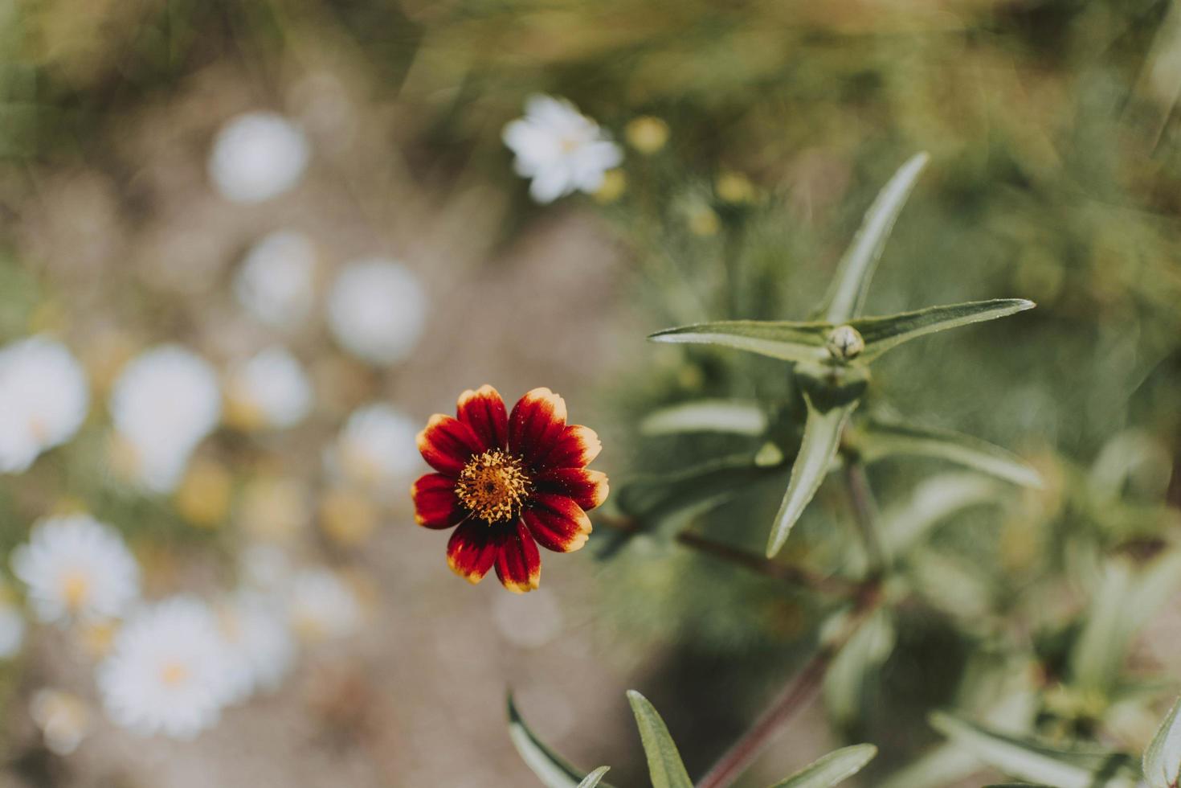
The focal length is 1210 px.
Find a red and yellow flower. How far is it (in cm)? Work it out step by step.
Pixel: (508, 485)
Edge pixels: (501, 581), (522, 397)
Apparent span = √((522 - 501)² + (581 - 397)²) = 185 px
Physical span ≈ 3.6 cm
Depth = focal length × physical span / apparent span = 1210 × 3.6 / 185 = 23.5 cm
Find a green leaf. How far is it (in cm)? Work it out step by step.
Pixel: (942, 448)
Edge pixels: (857, 432), (1040, 476)
Apparent span = √((1040 - 857)² + (476 - 432)²) = 188 px
Physical span ≈ 3.8 cm
Depth = focal length × physical span / apparent span = 1210 × 3.8 / 188 = 24.5 cm
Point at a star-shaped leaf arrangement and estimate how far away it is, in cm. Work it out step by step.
Pixel: (848, 363)
Edge pixels: (774, 554), (909, 161)
Apparent span = √((909 - 774)² + (554 - 161)²) = 416 px
Physical span ≈ 8.2 cm
Depth = focal length × physical span / apparent span = 1210 × 8.2 / 416 = 23.9 cm
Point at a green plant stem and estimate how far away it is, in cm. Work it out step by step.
Pixel: (766, 566)
Edge pixels: (677, 535), (854, 592)
Apparent span = √((854 - 677)² + (592 - 535)²) = 186 px
Physical span ≈ 4.4 cm
Depth = focal length × physical span / apparent span = 1210 × 4.4 / 186 = 28.6 cm
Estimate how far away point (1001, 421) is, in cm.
42.3
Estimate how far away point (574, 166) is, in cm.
33.2
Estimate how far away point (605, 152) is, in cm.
32.6
